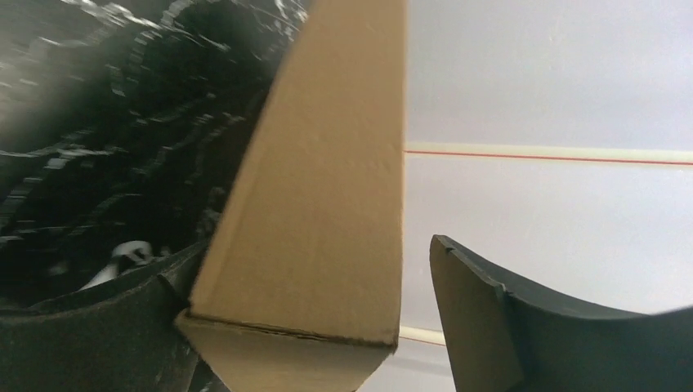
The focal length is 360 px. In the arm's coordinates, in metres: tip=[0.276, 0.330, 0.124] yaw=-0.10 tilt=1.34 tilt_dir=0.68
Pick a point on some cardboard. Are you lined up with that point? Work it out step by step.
Cardboard: pixel (289, 322)
Going straight down, the gripper lands at: (131, 226)
Gap right in the picture ~ -0.063 m (as if seen from straight overhead; perspective puts the point's pixel right of the landing spot)
Gap up in the picture ~ -0.004 m
Picture right, in the arm's axes = (cos(yaw), sin(yaw)) = (cos(-0.10), sin(-0.10)) = (0.995, -0.100)
Picture up, in the arm's axes = (-sin(yaw), cos(yaw)) = (0.100, 0.995)
Move = gap right * picture right + gap up * picture up = -0.063 * (0.995, -0.100) + (-0.004) * (0.100, 0.995) = (-0.063, 0.002) m
New position = tip + move = (0.276, 0.330) + (-0.063, 0.002) = (0.213, 0.332) m
Length of the move = sqrt((-0.063)**2 + 0.002**2) = 0.063 m
Lined up (within 0.02 m)? 0.063 >= 0.02, so no
